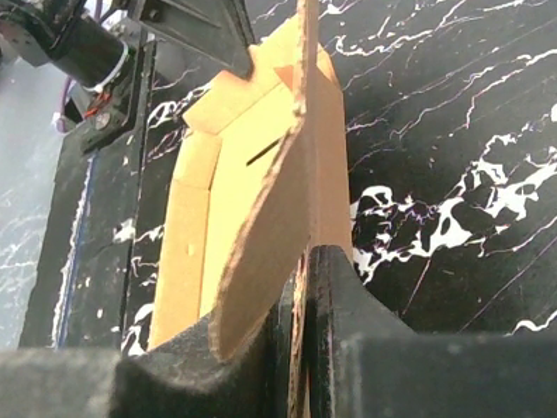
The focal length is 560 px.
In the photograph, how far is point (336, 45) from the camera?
399 mm

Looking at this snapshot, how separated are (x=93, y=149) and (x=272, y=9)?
0.226m

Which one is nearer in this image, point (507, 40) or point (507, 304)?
point (507, 304)

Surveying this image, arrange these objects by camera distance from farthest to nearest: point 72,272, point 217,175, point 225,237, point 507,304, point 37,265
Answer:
point 37,265, point 72,272, point 217,175, point 225,237, point 507,304

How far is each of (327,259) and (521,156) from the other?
0.179m

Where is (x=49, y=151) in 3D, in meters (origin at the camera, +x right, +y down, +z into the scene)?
(-0.248, -0.064, 0.630)

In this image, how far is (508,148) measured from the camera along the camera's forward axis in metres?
0.271

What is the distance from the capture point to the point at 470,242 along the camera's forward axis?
0.858 ft

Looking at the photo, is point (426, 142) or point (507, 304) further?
point (426, 142)

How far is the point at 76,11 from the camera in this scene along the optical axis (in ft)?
1.796

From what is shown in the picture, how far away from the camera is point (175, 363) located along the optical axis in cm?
7.4

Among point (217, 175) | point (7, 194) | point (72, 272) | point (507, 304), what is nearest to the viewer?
point (507, 304)

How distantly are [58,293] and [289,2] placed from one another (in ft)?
1.015

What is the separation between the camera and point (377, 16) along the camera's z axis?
1.265ft

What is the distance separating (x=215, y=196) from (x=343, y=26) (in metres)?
0.157

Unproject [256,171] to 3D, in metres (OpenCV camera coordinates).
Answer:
(-0.014, -0.025, 0.369)

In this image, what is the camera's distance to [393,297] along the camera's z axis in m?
0.275

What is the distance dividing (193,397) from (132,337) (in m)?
0.362

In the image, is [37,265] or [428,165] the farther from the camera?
[37,265]

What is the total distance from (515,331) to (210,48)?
0.259 m

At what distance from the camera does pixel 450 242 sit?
0.268 meters

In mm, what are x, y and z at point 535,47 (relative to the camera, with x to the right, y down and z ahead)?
(141, -89, 289)

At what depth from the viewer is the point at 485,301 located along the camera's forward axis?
0.244 m
